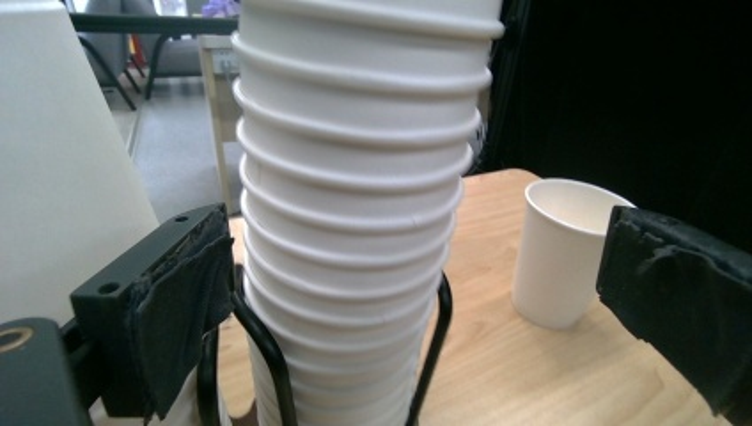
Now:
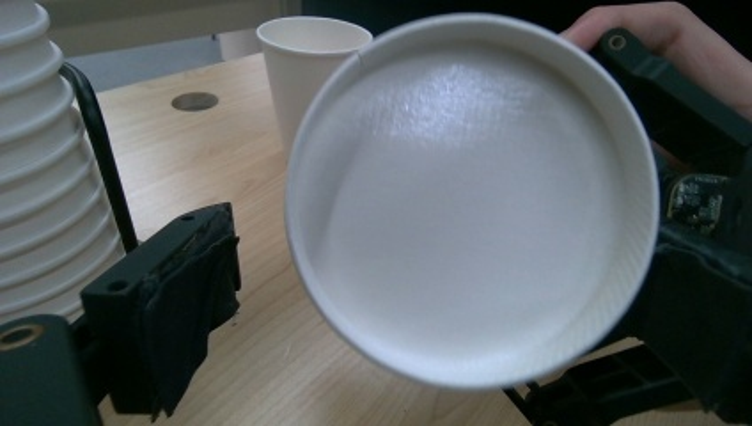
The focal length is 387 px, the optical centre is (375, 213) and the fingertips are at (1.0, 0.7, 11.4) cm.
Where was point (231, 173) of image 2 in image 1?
[462, 309]
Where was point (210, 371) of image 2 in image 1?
out of view
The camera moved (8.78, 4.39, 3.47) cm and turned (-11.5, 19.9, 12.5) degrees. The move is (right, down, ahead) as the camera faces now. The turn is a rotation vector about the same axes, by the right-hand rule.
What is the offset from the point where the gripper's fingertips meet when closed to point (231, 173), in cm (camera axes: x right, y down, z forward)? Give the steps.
Match in image 1: (462, 309)
Lens distortion: small
Corrected for the turn = (462, 309) rotated by (11.5, -19.9, -12.5) degrees = (336, 222)
Shift in x = 336 - 231 = 105 px
Pixels from centre = 336 - 375 = -39 px
Depth = (focal length * move right - pixels from centre * move ahead) / shift = (387 * 8.78 - (-39) * 3.47) / 105 = (3397.86 - (-135.33)) / 105 = 3533.19 / 105 = 33.6 cm
Right of the camera = (x - centre x) * depth / focal length = (231 - 375) * 33.6 / 387 = -12.5 cm
Down from the camera = (y - centre y) * depth / focal length = (173 - 213) * 33.6 / 387 = -3.5 cm
Offset = (right, down, depth) - fingertips = (-12.5, -3.5, 33.6) - (1.0, 0.7, 11.4) = (-13.5, -4.2, 22.2) cm
Is that point where the fingertips would close? no
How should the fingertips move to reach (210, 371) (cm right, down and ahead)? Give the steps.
Match in image 1: out of view, so can't triangulate
Estimated depth: about 19.9 cm
Right of the camera = (x - centre x) * depth / focal length = (210 - 375) * 19.9 / 387 = -8.5 cm
Down from the camera = (y - centre y) * depth / focal length = (371 - 213) * 19.9 / 387 = 8.1 cm
Offset = (right, down, depth) - fingertips = (-8.5, 8.1, 19.9) - (1.0, 0.7, 11.4) = (-9.5, 7.4, 8.5) cm
Is that point where the fingertips would close? no
